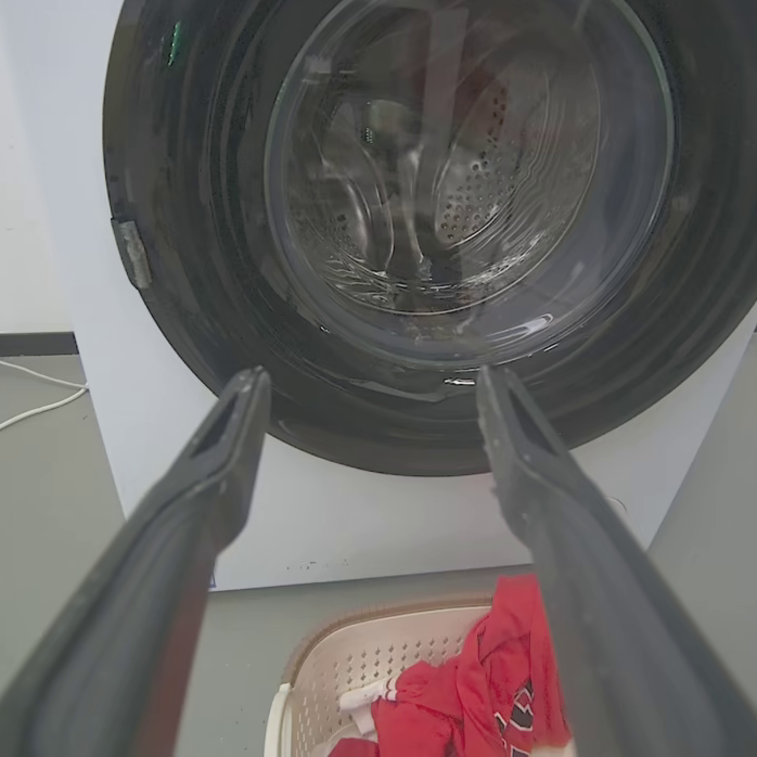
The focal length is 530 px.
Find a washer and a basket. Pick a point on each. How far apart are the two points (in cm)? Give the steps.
Washer: pixel (400, 178), depth ≈ 43.0 cm
Basket: pixel (367, 646), depth ≈ 47.3 cm
Difference across the image ≈ 40.8 cm
Depth difference = 47.3 - 43.0 = 4.3 cm
Total distance = √(difference across the image² + depth difference²) = √(40.8² + 4.3²) = 41.0 cm
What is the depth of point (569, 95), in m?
0.402
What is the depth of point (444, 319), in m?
0.488
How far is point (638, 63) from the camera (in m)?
0.360
